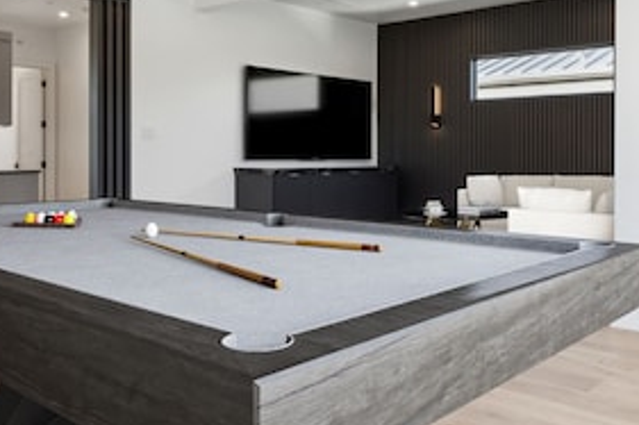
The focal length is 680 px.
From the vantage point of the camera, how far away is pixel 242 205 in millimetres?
6816

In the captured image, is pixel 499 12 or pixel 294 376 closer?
pixel 294 376

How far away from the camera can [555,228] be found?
461 cm

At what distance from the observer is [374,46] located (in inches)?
340

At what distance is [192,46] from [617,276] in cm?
541

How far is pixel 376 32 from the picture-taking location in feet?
28.3

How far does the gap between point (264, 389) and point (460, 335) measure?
422mm

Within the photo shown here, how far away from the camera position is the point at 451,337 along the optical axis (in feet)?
3.43

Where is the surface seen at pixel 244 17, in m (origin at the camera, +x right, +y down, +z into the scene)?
(-0.77, -2.01, 6.82)

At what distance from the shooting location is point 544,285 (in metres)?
1.32

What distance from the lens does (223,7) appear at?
21.1 feet

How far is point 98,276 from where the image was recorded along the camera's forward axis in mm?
1531

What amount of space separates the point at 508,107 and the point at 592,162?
1.09 m

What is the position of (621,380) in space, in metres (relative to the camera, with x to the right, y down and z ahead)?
(1.32, 0.73, 3.11)

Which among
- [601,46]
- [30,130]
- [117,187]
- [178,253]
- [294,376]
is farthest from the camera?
[30,130]

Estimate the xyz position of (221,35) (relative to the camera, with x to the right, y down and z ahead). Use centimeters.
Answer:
(-98, -177, 663)

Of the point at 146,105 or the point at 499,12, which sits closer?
the point at 146,105

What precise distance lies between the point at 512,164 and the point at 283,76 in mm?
2703

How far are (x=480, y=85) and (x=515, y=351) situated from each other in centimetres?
696

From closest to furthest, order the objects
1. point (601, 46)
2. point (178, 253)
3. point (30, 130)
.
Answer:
point (178, 253), point (601, 46), point (30, 130)

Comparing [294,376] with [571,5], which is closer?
[294,376]

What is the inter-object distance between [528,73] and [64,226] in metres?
6.03

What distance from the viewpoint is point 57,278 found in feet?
4.81
